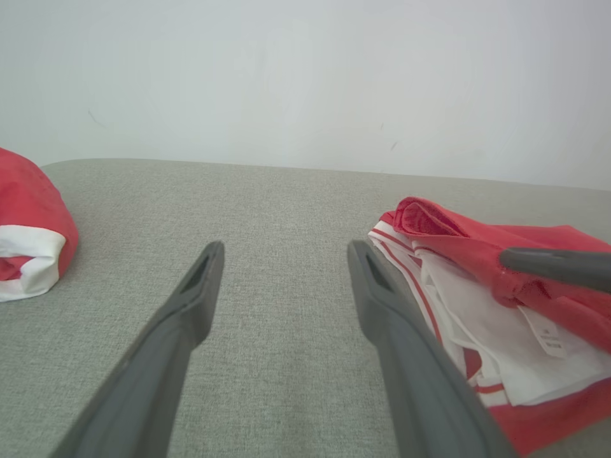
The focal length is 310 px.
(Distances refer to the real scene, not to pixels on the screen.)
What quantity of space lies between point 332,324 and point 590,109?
0.712m

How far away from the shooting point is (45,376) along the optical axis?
0.173 meters

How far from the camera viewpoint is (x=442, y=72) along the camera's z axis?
1.853 feet

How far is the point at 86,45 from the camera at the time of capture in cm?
50.4

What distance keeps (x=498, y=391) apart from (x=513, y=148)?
60.8 centimetres

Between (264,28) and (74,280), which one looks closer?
(74,280)

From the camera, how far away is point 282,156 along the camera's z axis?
0.626m

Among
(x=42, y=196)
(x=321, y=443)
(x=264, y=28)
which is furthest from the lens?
(x=264, y=28)

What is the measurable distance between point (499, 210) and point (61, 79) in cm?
73.9

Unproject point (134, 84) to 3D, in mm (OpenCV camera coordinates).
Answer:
(-308, -261, 542)

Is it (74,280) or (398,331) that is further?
(74,280)

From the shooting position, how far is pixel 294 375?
193 mm

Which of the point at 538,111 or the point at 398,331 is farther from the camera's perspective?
the point at 538,111

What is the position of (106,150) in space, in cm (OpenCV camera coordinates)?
(-40.1, -15.9, 59.7)

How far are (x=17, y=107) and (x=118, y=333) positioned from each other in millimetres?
622

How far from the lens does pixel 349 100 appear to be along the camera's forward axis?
1.905 feet

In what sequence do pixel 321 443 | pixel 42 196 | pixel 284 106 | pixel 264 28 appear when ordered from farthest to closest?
1. pixel 284 106
2. pixel 264 28
3. pixel 42 196
4. pixel 321 443

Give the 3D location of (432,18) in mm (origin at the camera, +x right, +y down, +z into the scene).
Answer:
(206, -342, 523)

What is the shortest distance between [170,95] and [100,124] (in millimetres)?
157

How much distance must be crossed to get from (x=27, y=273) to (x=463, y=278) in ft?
1.045

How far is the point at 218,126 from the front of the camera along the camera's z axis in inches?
23.17

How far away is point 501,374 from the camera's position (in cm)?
18.2

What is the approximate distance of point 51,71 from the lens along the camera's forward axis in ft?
1.705
